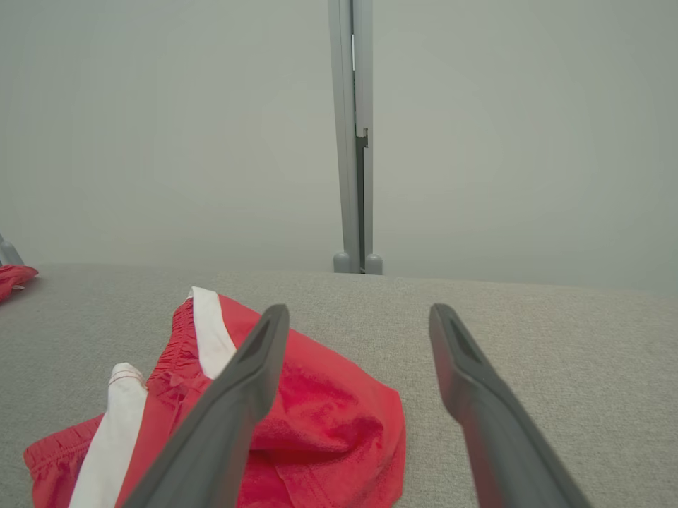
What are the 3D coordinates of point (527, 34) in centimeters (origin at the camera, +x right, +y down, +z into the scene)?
(29.5, -34.3, 55.0)

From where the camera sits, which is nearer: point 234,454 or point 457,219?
point 234,454

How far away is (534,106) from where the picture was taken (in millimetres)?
590

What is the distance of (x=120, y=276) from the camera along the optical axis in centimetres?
50.0

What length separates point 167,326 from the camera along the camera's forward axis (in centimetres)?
36.6

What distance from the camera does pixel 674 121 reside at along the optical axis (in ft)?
1.799

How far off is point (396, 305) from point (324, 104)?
447 millimetres

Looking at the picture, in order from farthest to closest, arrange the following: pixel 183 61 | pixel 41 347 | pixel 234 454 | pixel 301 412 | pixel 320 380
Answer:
pixel 183 61 > pixel 41 347 > pixel 320 380 > pixel 301 412 > pixel 234 454

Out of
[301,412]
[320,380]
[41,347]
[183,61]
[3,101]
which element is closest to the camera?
[301,412]

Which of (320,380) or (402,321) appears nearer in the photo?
(320,380)

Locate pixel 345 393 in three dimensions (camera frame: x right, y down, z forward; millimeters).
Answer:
(4, 86, 209)

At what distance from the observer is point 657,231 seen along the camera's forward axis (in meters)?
0.629

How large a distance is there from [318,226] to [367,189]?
0.455ft

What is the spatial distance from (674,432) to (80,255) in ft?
3.954

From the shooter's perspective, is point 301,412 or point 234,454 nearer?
point 234,454

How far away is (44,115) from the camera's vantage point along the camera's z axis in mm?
793

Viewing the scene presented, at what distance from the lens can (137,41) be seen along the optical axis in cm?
68.5

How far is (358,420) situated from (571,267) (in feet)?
2.273

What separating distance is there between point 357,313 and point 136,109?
0.676 m

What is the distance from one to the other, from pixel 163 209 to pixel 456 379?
89.5 centimetres

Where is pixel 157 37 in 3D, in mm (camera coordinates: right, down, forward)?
(-335, -399, 675)

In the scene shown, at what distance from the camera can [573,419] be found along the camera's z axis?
0.238 metres

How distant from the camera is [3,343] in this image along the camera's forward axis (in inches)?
14.16
